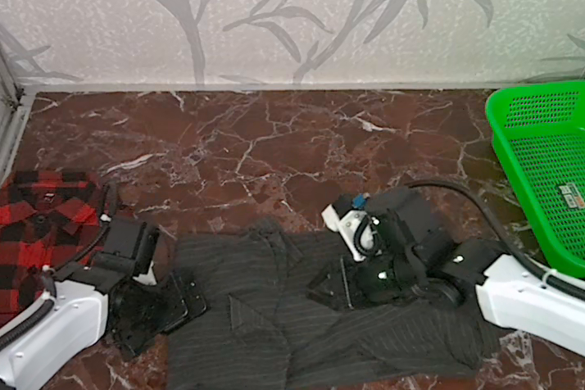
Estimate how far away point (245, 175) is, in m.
1.113
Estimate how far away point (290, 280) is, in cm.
96.1
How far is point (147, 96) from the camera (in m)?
1.254
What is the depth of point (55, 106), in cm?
123.0
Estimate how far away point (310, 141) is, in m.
1.162
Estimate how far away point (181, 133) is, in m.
1.183
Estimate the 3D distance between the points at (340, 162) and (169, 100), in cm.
37.5
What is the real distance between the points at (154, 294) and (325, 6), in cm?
63.1
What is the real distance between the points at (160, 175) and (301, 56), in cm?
37.6
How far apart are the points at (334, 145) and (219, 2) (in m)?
0.349
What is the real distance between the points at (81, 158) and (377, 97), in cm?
60.1
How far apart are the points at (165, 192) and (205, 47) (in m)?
0.313
